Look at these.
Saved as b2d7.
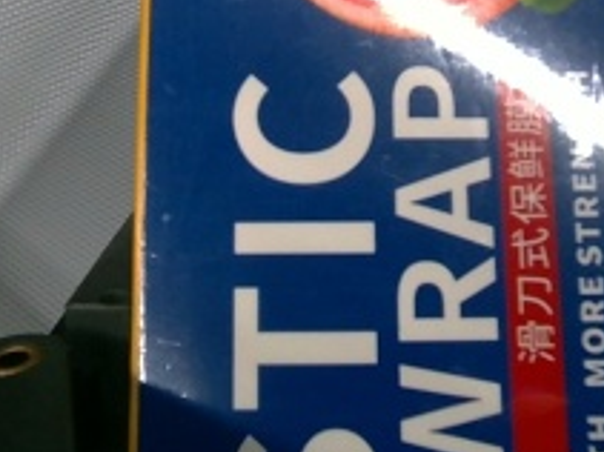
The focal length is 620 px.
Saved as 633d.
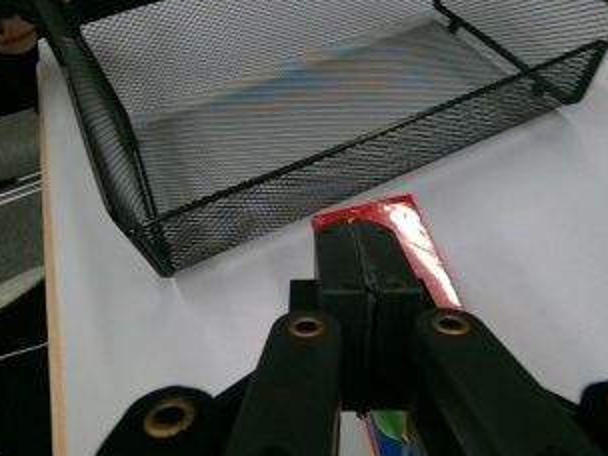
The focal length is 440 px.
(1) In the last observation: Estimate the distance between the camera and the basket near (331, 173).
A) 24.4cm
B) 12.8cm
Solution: A
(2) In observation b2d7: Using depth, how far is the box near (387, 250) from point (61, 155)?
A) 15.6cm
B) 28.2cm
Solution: B
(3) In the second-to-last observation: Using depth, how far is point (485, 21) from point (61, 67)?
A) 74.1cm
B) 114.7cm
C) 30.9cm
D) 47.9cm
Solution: C
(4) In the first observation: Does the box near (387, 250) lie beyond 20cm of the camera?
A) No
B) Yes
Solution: A
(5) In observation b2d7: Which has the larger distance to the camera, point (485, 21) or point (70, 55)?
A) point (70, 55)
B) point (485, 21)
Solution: A
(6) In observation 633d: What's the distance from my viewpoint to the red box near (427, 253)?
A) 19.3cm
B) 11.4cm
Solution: A
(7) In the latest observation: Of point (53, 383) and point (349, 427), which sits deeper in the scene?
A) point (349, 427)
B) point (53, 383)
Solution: B
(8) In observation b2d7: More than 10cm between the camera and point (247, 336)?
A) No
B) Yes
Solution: A
